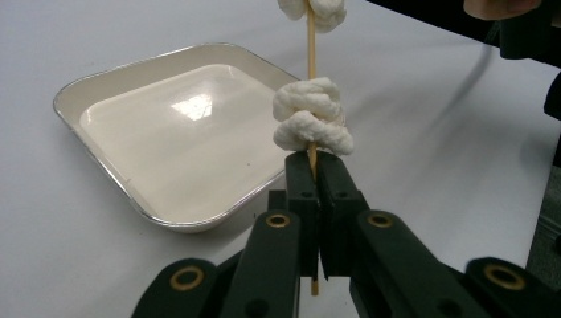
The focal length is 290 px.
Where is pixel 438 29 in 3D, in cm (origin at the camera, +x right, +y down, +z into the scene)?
(23.0, -18.9, 41.6)

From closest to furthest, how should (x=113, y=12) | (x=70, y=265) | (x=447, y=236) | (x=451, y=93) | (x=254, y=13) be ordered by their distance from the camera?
(x=70, y=265)
(x=447, y=236)
(x=451, y=93)
(x=113, y=12)
(x=254, y=13)

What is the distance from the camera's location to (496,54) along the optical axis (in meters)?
0.369

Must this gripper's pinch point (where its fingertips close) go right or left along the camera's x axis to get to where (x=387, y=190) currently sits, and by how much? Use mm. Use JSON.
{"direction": "right", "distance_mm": 58}

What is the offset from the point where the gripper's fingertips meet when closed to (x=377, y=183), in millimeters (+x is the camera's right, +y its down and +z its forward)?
(53, 8, 73)

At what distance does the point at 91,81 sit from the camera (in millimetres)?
198

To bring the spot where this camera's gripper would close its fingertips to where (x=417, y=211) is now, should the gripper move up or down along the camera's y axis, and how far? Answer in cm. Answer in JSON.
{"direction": "down", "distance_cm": 2.4}

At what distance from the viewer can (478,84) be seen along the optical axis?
0.999ft

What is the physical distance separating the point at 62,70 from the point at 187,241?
194 millimetres

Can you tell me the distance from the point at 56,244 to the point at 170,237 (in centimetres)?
5.1

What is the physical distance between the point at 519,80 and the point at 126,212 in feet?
1.339

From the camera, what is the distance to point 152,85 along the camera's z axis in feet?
0.748

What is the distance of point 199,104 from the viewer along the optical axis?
0.716 feet

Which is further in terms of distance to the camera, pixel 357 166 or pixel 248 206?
pixel 357 166

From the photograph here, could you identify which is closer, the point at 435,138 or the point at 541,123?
the point at 435,138

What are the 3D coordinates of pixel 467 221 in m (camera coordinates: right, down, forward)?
(0.113, 0.038, 0.172)

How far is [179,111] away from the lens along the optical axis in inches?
8.21

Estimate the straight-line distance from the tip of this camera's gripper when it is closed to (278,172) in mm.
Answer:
51

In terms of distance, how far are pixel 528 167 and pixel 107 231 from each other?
284 mm

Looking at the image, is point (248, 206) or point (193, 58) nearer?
point (248, 206)

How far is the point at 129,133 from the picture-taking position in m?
0.188

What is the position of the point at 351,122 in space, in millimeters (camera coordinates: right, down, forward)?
(56, -29, 230)

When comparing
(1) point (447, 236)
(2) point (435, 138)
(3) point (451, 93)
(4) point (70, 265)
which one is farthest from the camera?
(3) point (451, 93)

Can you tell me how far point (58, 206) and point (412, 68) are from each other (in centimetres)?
33.2

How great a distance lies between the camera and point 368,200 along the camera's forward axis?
0.574ft

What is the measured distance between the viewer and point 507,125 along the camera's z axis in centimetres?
25.4

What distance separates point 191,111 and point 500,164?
234mm
